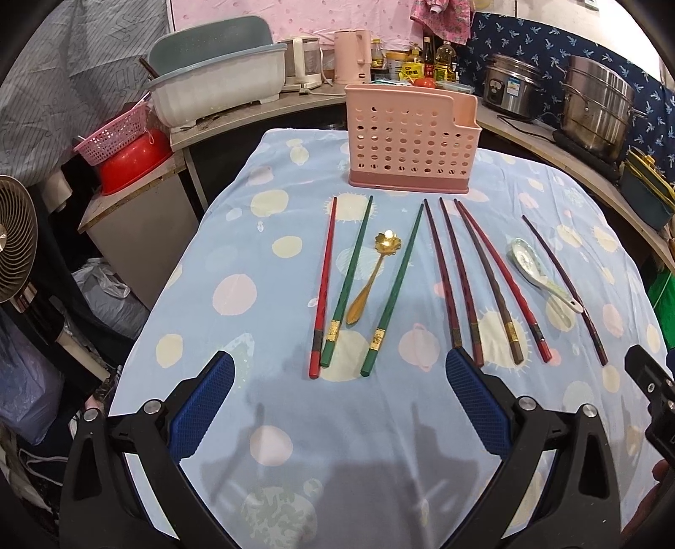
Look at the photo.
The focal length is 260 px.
Query: Quick one: depth of the surface at (174,252)? Roughly is fine. Answer in a sentence.
Result: The surface at (174,252) sits about 67 cm away.
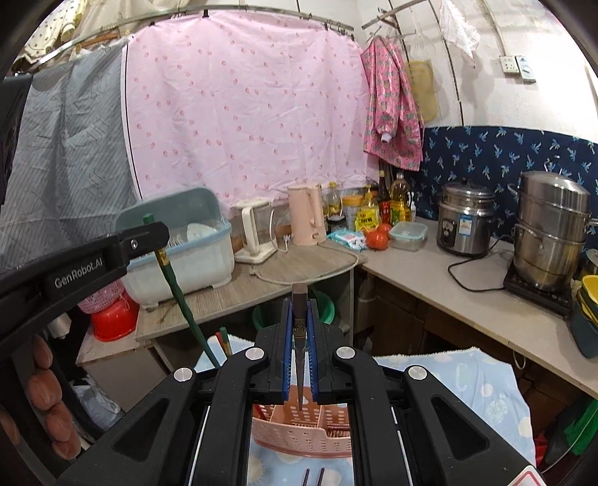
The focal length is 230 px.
Query: Quick one: depth of the surface at (367,405)? Roughly is fine. Answer in a sentence.
Result: The surface at (367,405) sits about 5 cm away.
